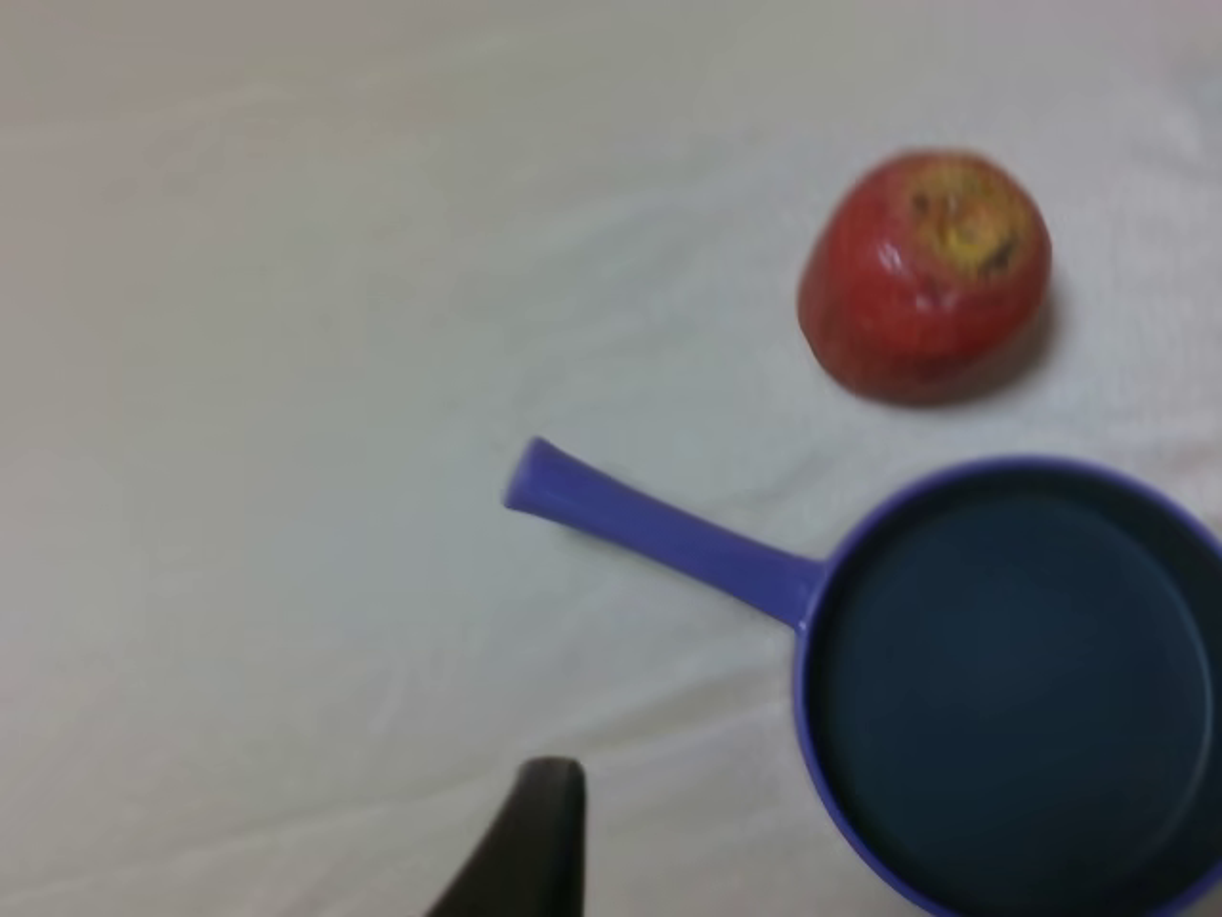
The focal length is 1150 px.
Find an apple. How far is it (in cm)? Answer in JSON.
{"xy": [927, 277], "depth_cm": 33.6}
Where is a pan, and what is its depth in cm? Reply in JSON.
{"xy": [1012, 709], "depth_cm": 37.3}
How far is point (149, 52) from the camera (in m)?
0.43
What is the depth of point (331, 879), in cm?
37.2
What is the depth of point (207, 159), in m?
0.42
